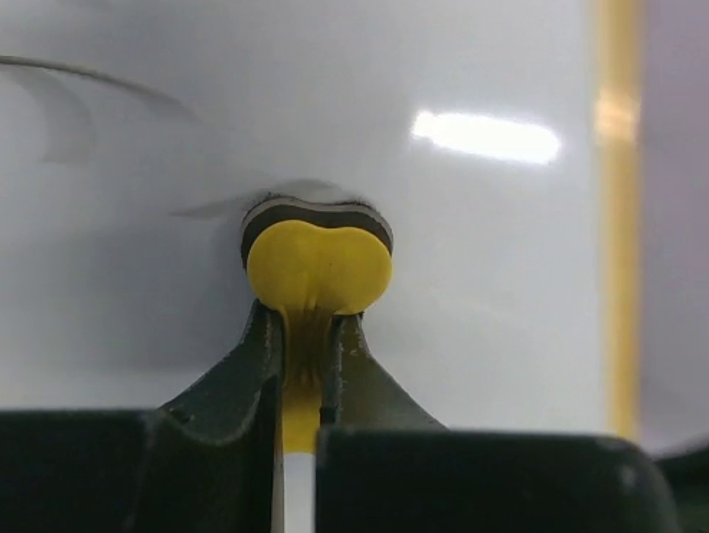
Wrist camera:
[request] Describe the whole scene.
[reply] Two dark gripper jaws pinch a yellow object with a rounded, two-lobed end and a dark and grey layer beyond it. Behind it is a smooth white surface with a bright light reflection and a yellow strip along the right. A thin, curved dark line and some faint grey smudges or shadows appear towards the left.
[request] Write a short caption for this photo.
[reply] Gripper holding a yellow object against a white surface
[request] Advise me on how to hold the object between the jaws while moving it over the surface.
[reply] Keep a firm, even grip on its narrow middle so it doesn't twist or slip.
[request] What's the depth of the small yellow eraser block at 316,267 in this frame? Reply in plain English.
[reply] Roughly 129 millimetres from the viewpoint.
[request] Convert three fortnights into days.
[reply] 42 days
